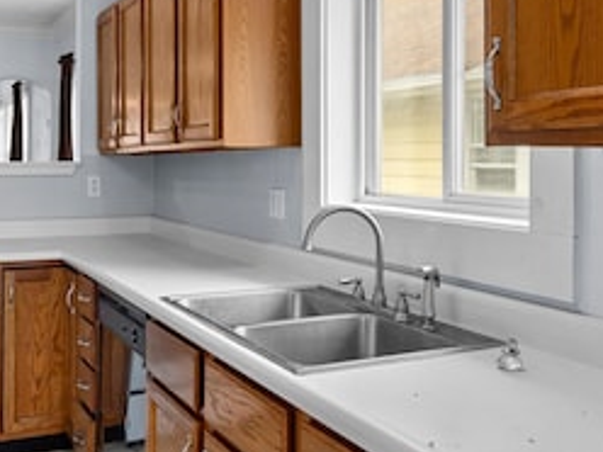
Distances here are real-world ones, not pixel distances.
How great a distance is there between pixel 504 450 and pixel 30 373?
8.52ft

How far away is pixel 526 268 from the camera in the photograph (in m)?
1.67

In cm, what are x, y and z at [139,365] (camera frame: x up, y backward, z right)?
(-41, -233, -48)

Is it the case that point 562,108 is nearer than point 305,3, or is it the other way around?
point 562,108

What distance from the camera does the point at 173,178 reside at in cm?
373

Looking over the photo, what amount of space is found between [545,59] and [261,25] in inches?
55.1

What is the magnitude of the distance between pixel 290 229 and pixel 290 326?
765 millimetres

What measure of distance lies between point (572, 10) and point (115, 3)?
2794mm

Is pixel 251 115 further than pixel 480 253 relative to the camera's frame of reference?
Yes

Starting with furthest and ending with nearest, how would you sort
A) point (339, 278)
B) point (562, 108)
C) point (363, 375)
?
point (339, 278) > point (363, 375) > point (562, 108)

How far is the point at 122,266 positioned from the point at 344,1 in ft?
3.99

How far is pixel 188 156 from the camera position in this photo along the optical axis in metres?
3.53

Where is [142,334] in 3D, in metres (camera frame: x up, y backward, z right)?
(-0.30, -2.25, -0.46)

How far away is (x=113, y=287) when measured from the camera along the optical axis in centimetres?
247

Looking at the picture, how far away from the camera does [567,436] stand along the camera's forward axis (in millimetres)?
1157

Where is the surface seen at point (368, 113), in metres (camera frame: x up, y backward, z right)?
(0.35, -2.42, 0.20)

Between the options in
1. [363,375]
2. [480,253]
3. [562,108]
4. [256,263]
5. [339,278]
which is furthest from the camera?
[256,263]

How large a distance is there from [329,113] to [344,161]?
0.16 meters

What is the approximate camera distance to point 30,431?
3.28 metres

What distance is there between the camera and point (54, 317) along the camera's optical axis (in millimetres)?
3289

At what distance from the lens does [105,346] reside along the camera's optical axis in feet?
8.89

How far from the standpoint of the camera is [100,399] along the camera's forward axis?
2.80 metres
